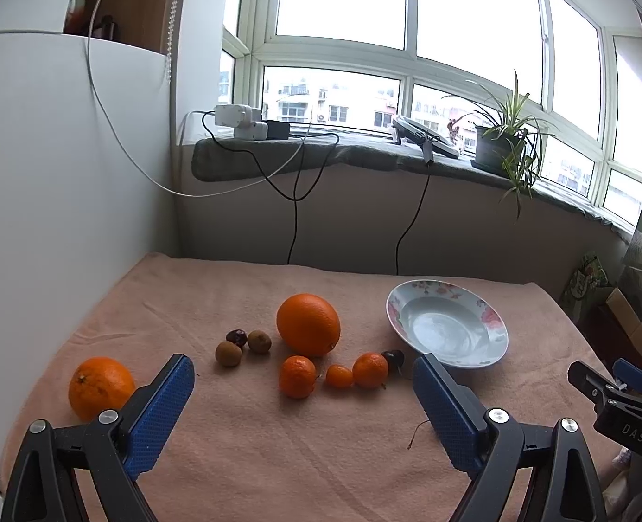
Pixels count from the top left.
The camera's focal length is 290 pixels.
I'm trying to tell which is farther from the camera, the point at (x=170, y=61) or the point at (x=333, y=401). The point at (x=170, y=61) is the more distant one.
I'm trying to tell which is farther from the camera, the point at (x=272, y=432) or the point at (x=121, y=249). The point at (x=121, y=249) is the more distant one.
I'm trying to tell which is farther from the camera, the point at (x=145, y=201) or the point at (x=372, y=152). The point at (x=372, y=152) is the more distant one.
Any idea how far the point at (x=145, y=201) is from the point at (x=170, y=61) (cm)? That's roughly 29.8 cm.
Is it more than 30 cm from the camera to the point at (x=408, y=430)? nope
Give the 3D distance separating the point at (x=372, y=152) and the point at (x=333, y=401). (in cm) About 45.6 cm, straight-line.
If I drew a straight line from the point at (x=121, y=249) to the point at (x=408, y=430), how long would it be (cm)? Estimated: 46.9 cm.
